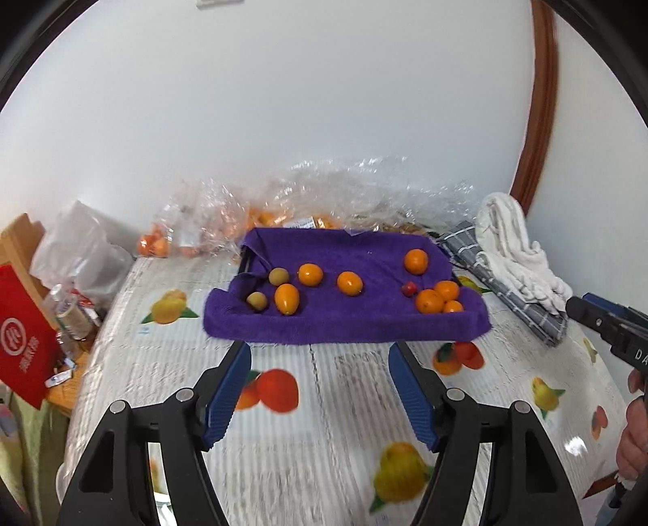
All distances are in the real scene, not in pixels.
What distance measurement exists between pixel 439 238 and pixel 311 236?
10.69 inches

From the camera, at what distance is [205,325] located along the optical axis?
270 mm

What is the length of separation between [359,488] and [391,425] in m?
0.073

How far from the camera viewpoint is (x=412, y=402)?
0.080m

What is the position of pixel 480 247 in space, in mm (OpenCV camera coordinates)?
(331, -71, 436)

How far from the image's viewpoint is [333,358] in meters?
0.271

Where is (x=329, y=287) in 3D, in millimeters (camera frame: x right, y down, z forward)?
(13, 10, 356)

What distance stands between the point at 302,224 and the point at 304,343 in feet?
0.773

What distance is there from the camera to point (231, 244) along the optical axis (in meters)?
0.379

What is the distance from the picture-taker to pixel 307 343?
0.917 ft

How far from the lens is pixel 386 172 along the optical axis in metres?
0.423

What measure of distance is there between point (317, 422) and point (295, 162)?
17.32 inches

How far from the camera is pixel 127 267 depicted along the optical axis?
445 mm

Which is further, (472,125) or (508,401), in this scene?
(472,125)

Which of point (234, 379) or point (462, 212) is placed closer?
point (234, 379)

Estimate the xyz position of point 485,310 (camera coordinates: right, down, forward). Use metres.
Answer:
(0.235, 0.042, 0.298)

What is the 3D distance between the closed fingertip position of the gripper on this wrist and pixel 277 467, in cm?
14.0

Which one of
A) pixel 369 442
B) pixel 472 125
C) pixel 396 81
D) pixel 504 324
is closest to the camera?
pixel 369 442

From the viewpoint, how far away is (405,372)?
0.300ft

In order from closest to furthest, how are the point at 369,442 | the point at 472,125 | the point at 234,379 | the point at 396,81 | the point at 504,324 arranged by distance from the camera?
the point at 234,379, the point at 369,442, the point at 504,324, the point at 396,81, the point at 472,125

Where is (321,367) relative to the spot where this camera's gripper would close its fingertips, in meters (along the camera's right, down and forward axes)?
(0.001, 0.060, 0.130)

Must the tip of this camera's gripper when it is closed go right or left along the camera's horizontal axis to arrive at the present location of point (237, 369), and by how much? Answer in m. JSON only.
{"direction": "left", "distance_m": 0.033}

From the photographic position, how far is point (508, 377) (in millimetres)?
246

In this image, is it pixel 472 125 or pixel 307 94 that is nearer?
pixel 307 94

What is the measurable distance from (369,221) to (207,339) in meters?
0.336

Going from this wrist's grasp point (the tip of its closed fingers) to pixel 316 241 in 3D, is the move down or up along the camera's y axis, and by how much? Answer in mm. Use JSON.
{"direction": "up", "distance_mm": 103}

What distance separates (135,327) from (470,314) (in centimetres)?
45.2
